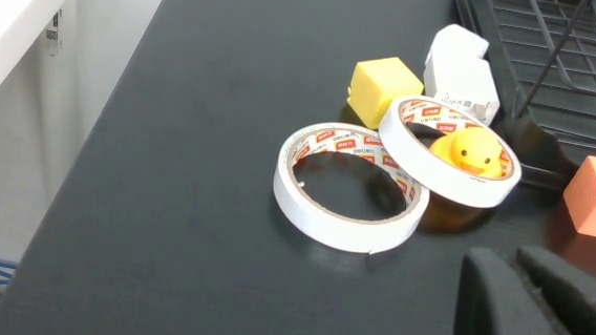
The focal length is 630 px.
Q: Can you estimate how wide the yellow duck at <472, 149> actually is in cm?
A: 3.9cm.
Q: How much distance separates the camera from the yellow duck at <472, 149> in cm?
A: 39.3cm.
